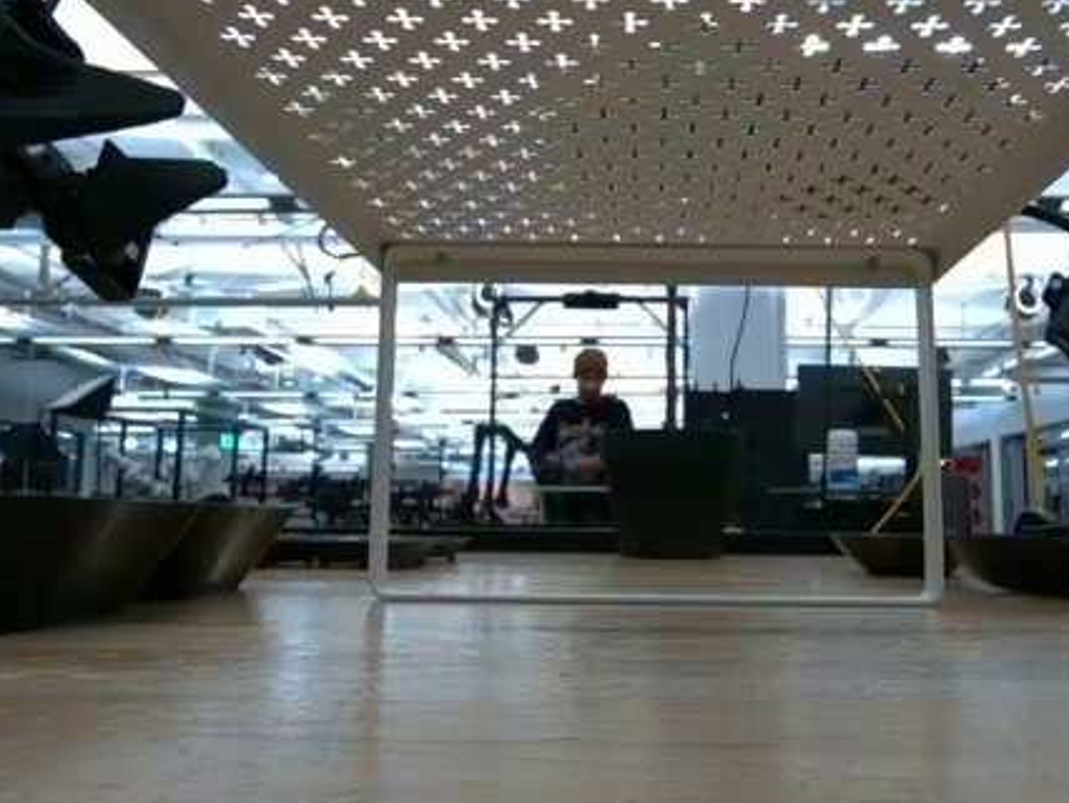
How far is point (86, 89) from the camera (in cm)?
33.4
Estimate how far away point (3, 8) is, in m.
0.370
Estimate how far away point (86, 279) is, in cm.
41.5
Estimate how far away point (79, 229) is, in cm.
38.3
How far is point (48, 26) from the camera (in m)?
0.393
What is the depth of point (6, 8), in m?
0.371
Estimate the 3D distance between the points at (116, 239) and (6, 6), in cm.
10.9
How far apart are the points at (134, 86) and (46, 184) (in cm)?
8.8
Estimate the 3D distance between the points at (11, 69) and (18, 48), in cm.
1.0
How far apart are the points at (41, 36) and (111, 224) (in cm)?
10.0
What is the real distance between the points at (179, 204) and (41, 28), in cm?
10.7
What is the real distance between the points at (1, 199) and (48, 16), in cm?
9.5
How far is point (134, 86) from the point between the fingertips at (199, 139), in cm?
3.2
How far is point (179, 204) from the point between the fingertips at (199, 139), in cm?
3.8
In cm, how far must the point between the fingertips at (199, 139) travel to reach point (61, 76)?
5.2
